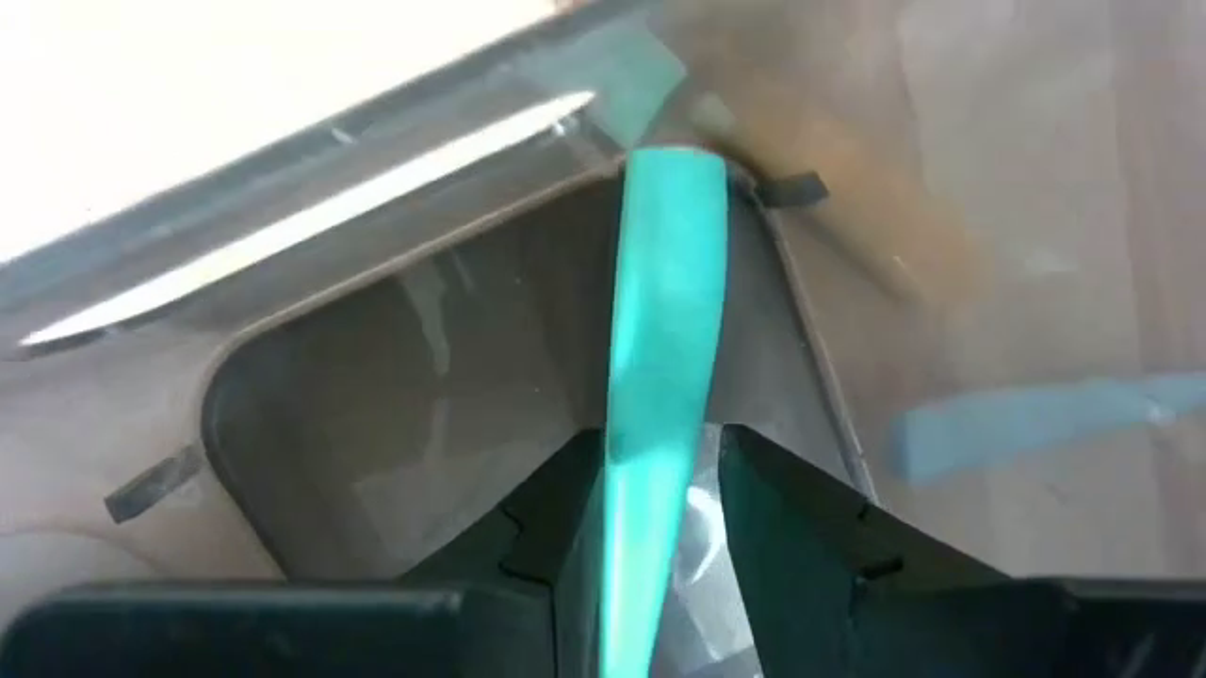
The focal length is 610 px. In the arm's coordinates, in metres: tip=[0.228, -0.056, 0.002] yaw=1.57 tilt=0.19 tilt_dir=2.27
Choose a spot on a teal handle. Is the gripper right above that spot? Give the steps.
Teal handle: pixel (671, 262)
Spot straight below the gripper: (664, 451)
Gap right in the picture ≈ 0.001 m
Gap up in the picture ≈ 0.033 m
Picture right, in the arm's axes = (cos(yaw), sin(yaw)) = (cos(1.57), sin(1.57)) = (0.001, 1.000)
Picture up, in the arm's axes = (-sin(yaw), cos(yaw)) = (-1.000, 0.001)
Move = gap right * picture right + gap up * picture up = 0.001 * (0.001, 1.000) + 0.033 * (-1.000, 0.001) = (-0.033, 0.001) m
Target = tip + move = (0.228, -0.056) + (-0.033, 0.001) = (0.195, -0.055) m
Distance to move = sqrt((-0.033)^2 + 0.001^2) = 0.033 m
Lined up (within 0.02 m)? 0.033 >= 0.02, so no
